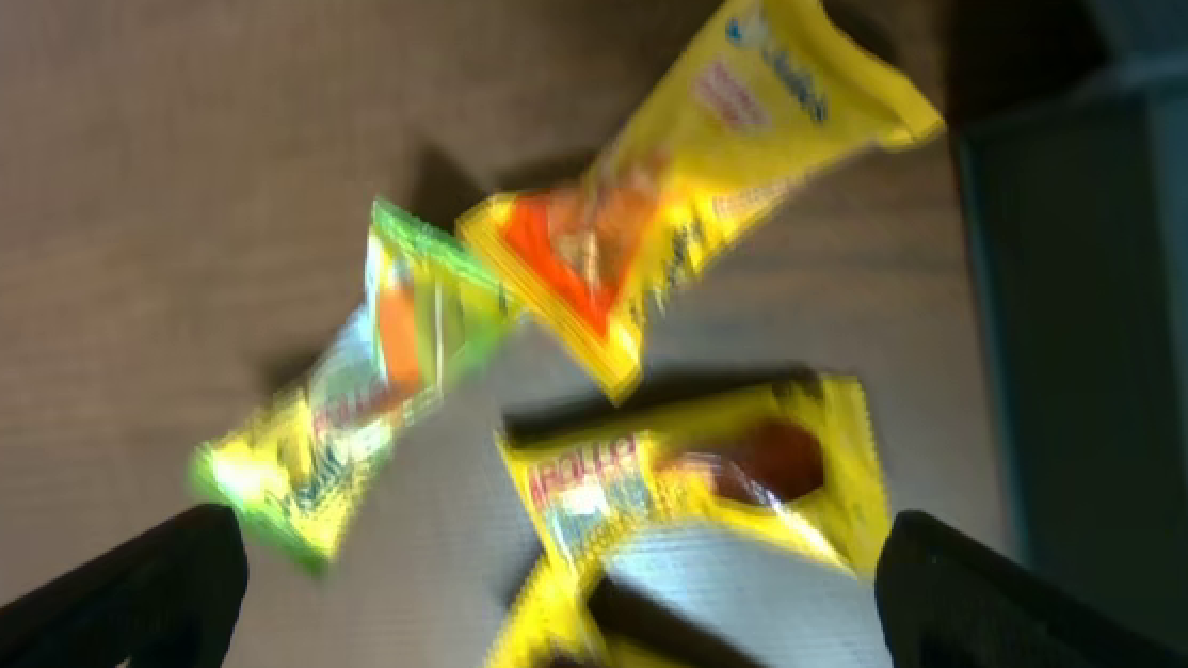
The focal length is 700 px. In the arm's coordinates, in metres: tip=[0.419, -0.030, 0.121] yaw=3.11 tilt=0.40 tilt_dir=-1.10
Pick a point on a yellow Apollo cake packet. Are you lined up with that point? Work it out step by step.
Yellow Apollo cake packet: at (775, 99)
Going straight down, the gripper lands at: (621, 387)
Error right in the image ≈ 0.037 m
Error up in the image ≈ 0.075 m
Image right, in the arm's axes = (cos(yaw), sin(yaw)) = (cos(3.11), sin(3.11)) = (-1.000, 0.032)
Image up, in the arm's axes = (-sin(yaw), cos(yaw)) = (-0.032, -1.000)
Move = error right * image right + error up * image up = 0.037 * (-1.000, 0.032) + 0.075 * (-0.032, -1.000) = (-0.039, -0.074) m
Target = tip + move = (0.419, -0.030) + (-0.039, -0.074) = (0.380, -0.104) m
Distance to move = sqrt((-0.039)^2 + (-0.074)^2) = 0.084 m
Lined up (within 0.02 m)? 0.084 >= 0.02, so no
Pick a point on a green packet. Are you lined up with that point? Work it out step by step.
Green packet: at (291, 468)
Going straight down, the gripper lands at: (621, 387)
Error right in the image ≈ -0.100 m
Error up in the image ≈ -0.031 m
Image right, in the arm's axes = (cos(yaw), sin(yaw)) = (cos(3.11), sin(3.11)) = (-1.000, 0.032)
Image up, in the arm's axes = (-sin(yaw), cos(yaw)) = (-0.032, -1.000)
Move = error right * image right + error up * image up = -0.100 * (-1.000, 0.032) + (-0.031) * (-0.032, -1.000) = (0.101, 0.028) m
Target = tip + move = (0.419, -0.030) + (0.101, 0.028) = (0.520, -0.002) m
Distance to move = sqrt(0.101^2 + 0.028^2) = 0.105 m
Lined up (within 0.02 m)? 0.105 >= 0.02, so no
